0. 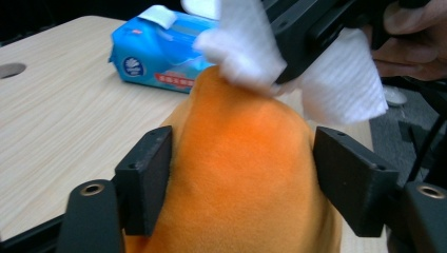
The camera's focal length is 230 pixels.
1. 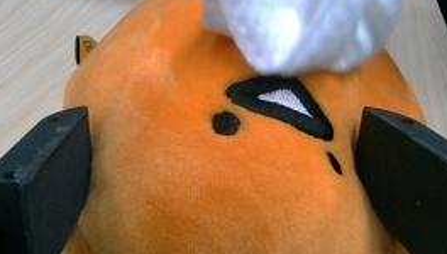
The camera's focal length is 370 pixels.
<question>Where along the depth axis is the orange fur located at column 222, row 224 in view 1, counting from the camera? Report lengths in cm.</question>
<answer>7.9</answer>
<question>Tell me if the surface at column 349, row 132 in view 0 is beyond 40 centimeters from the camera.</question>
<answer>No</answer>
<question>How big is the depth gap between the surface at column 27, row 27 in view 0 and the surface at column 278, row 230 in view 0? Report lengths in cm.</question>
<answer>154.5</answer>
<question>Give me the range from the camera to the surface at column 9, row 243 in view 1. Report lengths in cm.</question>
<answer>6.0</answer>
